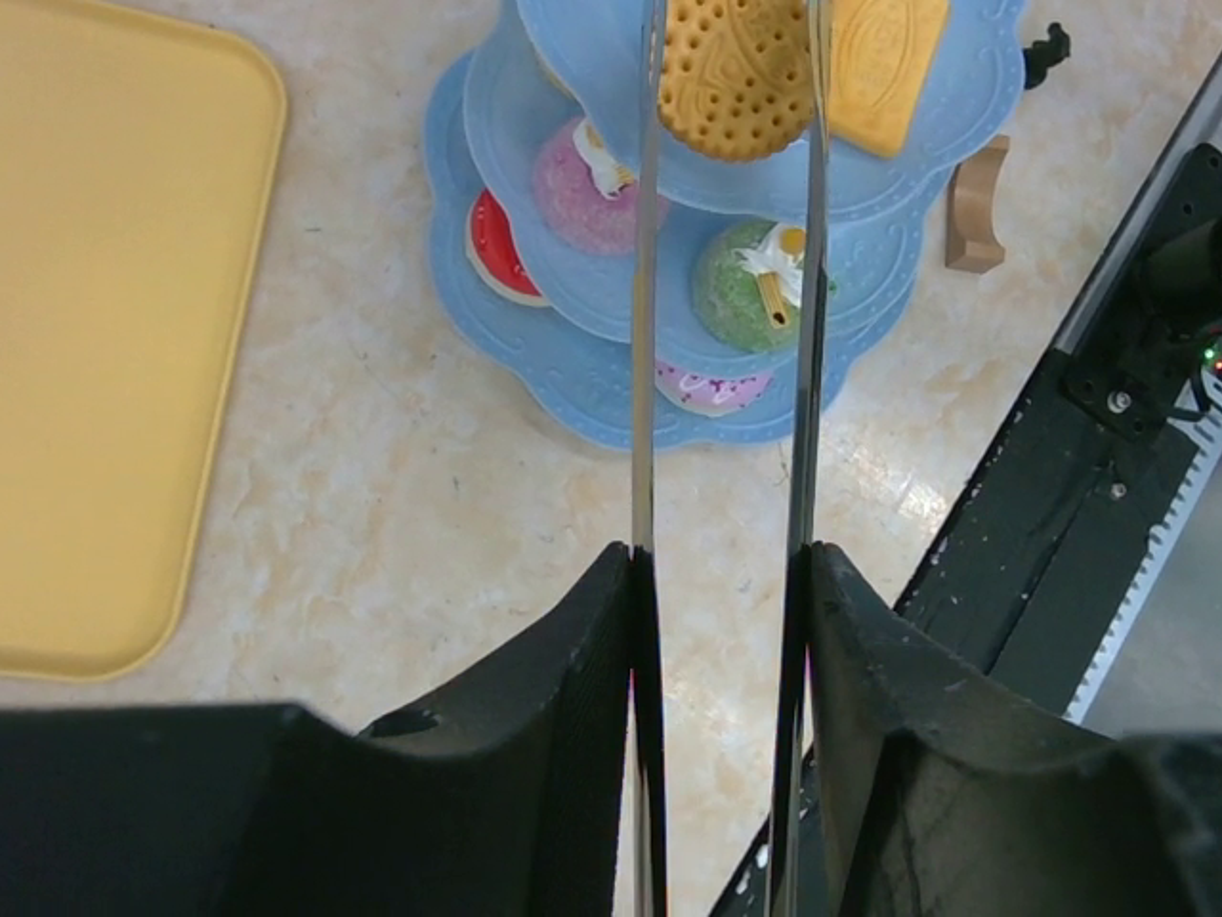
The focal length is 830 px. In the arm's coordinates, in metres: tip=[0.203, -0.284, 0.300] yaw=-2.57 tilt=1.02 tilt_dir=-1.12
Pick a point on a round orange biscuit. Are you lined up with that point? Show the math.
Round orange biscuit: pixel (732, 77)
Spot straight below the gripper: (608, 571)
Offset right in the picture ≈ 0.010 m
Offset up in the picture ≈ 0.125 m
Picture right, in the arm's axes = (cos(yaw), sin(yaw)) = (cos(-2.57), sin(-2.57)) = (-0.841, -0.541)
Picture up, in the arm's axes = (-sin(yaw), cos(yaw)) = (0.541, -0.841)
Move = offset right × picture right + offset up × picture up = 0.010 × (-0.841, -0.541) + 0.125 × (0.541, -0.841) = (0.059, -0.111) m
New position = tip + move = (0.203, -0.284) + (0.059, -0.111) = (0.262, -0.395) m
Distance to move = √(0.059² + (-0.111)²) = 0.126 m
Lined up (within 0.02 m)? 0.126 ≥ 0.02, so no
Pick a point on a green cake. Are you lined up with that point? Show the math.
Green cake: pixel (751, 287)
Spot straight below the gripper: (608, 571)
Offset right in the picture ≈ 0.043 m
Offset up in the picture ≈ 0.110 m
Picture right, in the arm's axes = (cos(yaw), sin(yaw)) = (cos(-2.57), sin(-2.57)) = (-0.841, -0.541)
Picture up, in the arm's axes = (-sin(yaw), cos(yaw)) = (0.541, -0.841)
Move = offset right × picture right + offset up × picture up = 0.043 × (-0.841, -0.541) + 0.110 × (0.541, -0.841) = (0.023, -0.116) m
New position = tip + move = (0.203, -0.284) + (0.023, -0.116) = (0.226, -0.400) m
Distance to move = √(0.023² + (-0.116)²) = 0.118 m
Lined up (within 0.02 m)? 0.118 ≥ 0.02, so no
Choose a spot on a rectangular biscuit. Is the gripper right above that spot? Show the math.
Rectangular biscuit: pixel (884, 67)
Spot straight below the gripper: (608, 571)
Offset right in the picture ≈ 0.062 m
Offset up in the picture ≈ 0.150 m
Picture right, in the arm's axes = (cos(yaw), sin(yaw)) = (cos(-2.57), sin(-2.57)) = (-0.841, -0.541)
Picture up, in the arm's axes = (-sin(yaw), cos(yaw)) = (0.541, -0.841)
Move = offset right × picture right + offset up × picture up = 0.062 × (-0.841, -0.541) + 0.150 × (0.541, -0.841) = (0.029, -0.160) m
New position = tip + move = (0.203, -0.284) + (0.029, -0.160) = (0.232, -0.444) m
Distance to move = √(0.029² + (-0.160)²) = 0.163 m
Lined up (within 0.02 m)? 0.163 ≥ 0.02, so no
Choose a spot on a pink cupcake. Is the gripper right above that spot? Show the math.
Pink cupcake: pixel (579, 191)
Spot straight below the gripper: (608, 571)
Offset right in the picture ≈ -0.024 m
Offset up in the picture ≈ 0.144 m
Picture right, in the arm's axes = (cos(yaw), sin(yaw)) = (cos(-2.57), sin(-2.57)) = (-0.841, -0.541)
Picture up, in the arm's axes = (-sin(yaw), cos(yaw)) = (0.541, -0.841)
Move = offset right × picture right + offset up × picture up = -0.024 × (-0.841, -0.541) + 0.144 × (0.541, -0.841) = (0.098, -0.108) m
New position = tip + move = (0.203, -0.284) + (0.098, -0.108) = (0.301, -0.392) m
Distance to move = √(0.098² + (-0.108)²) = 0.146 m
Lined up (within 0.02 m)? 0.146 ≥ 0.02, so no
